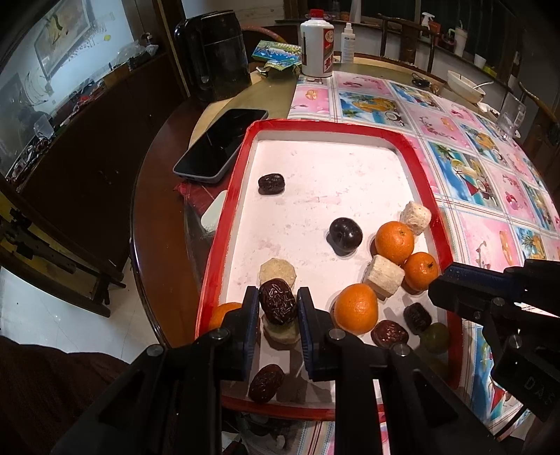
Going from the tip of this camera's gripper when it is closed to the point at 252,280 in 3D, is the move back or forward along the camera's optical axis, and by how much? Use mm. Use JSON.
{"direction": "forward", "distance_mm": 48}

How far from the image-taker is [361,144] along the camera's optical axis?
0.254 m

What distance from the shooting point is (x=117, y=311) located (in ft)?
3.106

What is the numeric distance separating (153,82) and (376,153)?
53.28 inches

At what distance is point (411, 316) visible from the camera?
0.477 feet

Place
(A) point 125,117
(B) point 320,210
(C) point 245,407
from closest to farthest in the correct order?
(C) point 245,407 → (B) point 320,210 → (A) point 125,117

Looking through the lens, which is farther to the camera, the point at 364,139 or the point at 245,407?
the point at 364,139

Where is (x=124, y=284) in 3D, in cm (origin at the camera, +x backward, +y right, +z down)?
(-103.1, -91.3, 28.5)

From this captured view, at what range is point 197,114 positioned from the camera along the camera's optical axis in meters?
0.421

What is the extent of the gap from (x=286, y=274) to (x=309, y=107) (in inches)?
11.76

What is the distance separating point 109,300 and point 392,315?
4.686ft

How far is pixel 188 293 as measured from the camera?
0.685 feet

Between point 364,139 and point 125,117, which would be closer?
point 364,139

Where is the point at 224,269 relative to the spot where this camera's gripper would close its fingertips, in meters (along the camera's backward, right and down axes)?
(-0.045, -0.044, -0.007)

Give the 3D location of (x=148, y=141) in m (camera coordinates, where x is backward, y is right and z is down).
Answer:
(-1.046, -0.784, -0.573)

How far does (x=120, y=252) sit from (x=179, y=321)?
117.8cm

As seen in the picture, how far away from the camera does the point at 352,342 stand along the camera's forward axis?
7.2 centimetres

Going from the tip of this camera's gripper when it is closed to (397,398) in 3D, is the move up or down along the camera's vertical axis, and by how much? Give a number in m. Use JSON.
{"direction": "down", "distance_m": 0.017}

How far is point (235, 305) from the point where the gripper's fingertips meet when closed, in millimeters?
35

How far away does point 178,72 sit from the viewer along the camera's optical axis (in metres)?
1.031

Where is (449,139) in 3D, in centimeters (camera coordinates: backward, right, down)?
(-27.6, 32.2, -18.2)

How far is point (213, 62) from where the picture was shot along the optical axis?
0.356m

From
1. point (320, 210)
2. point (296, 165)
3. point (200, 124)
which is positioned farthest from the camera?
point (200, 124)

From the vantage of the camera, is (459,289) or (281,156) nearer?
(459,289)

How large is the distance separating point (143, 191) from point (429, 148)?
0.472 metres

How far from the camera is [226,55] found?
357mm

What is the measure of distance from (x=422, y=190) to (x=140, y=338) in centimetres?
125.0
